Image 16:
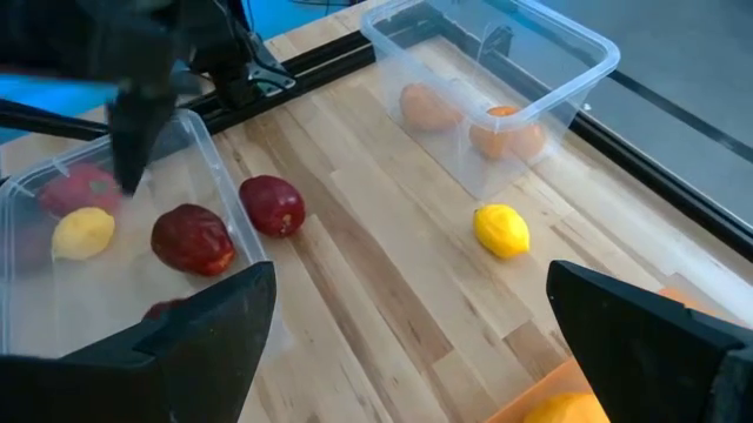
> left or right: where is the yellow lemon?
left
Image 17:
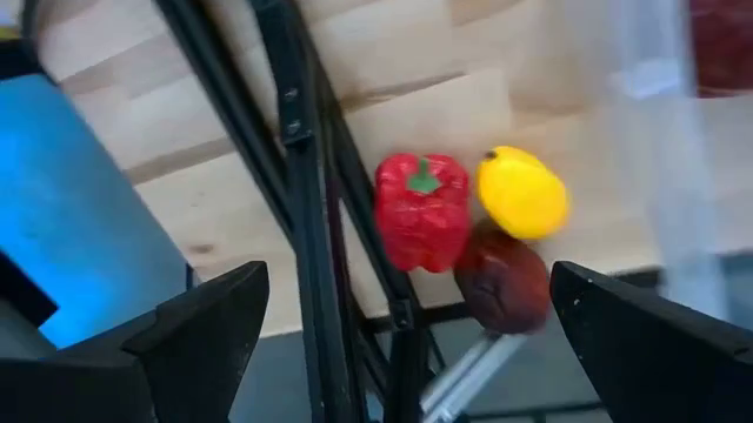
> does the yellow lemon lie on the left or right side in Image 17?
right
